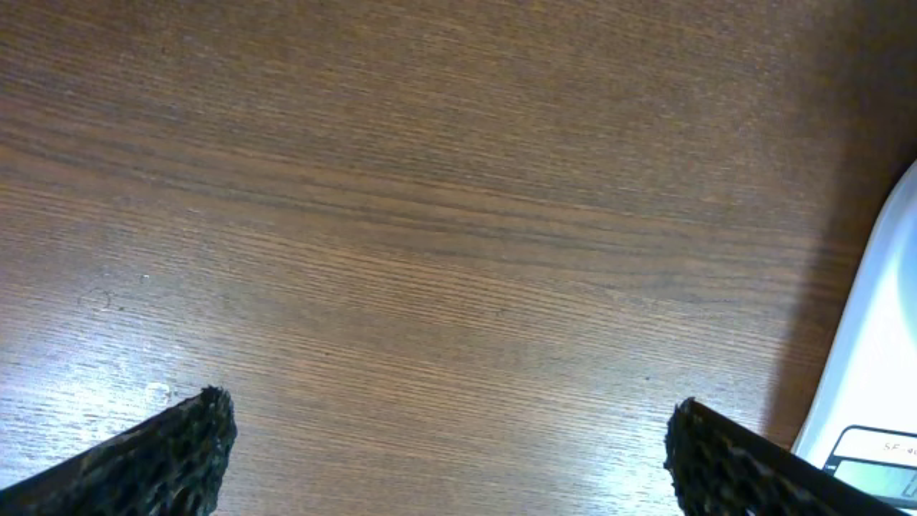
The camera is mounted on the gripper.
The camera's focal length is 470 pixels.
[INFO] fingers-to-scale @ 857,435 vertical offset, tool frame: down by 0.094m
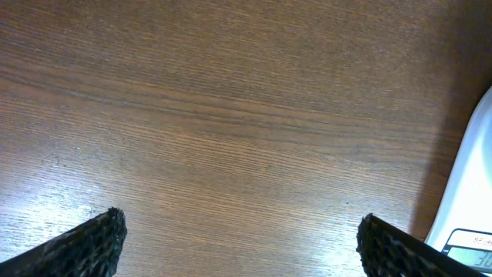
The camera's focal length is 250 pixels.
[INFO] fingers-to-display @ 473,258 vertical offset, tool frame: down by 0.120m
